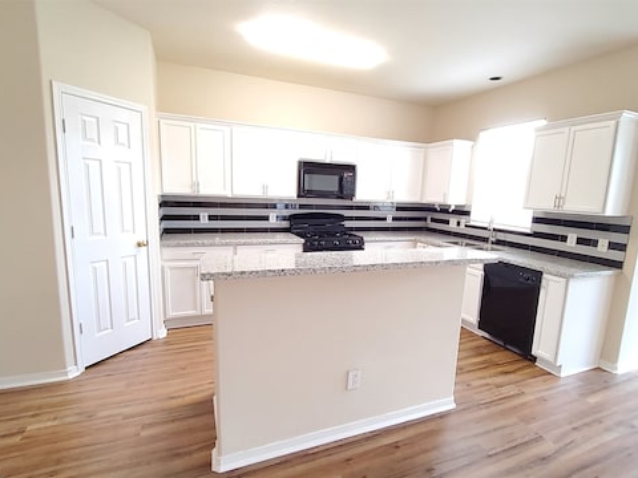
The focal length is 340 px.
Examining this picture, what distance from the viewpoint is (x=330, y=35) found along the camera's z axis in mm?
2729

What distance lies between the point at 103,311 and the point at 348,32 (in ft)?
9.82

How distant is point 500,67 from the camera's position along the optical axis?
3.16 meters

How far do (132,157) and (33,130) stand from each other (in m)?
0.66

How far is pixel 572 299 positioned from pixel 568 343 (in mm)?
383

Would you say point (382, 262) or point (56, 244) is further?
point (56, 244)

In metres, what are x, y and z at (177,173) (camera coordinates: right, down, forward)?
(-1.44, -0.67, 3.52)

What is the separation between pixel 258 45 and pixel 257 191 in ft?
4.73

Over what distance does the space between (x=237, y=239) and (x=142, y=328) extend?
1.21 meters

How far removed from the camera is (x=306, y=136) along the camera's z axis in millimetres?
3905

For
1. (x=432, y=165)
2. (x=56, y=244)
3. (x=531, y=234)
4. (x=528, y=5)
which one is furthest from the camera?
(x=432, y=165)

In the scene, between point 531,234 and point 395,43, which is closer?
point 395,43

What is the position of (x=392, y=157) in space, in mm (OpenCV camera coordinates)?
(970, -1066, 4347)

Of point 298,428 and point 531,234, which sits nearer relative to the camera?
point 298,428

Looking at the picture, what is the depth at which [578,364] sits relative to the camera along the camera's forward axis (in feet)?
9.20

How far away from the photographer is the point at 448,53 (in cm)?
293

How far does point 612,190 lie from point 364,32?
231 centimetres

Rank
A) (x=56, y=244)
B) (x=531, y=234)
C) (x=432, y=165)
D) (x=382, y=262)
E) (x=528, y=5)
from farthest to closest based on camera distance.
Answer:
(x=432, y=165) → (x=531, y=234) → (x=56, y=244) → (x=528, y=5) → (x=382, y=262)

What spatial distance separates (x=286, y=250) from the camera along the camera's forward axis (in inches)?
149

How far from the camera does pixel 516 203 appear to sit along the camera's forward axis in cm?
365

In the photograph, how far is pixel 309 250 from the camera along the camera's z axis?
376 centimetres

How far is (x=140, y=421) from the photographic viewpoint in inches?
84.8

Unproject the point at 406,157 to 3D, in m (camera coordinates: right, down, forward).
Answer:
(1.16, -1.08, 4.41)
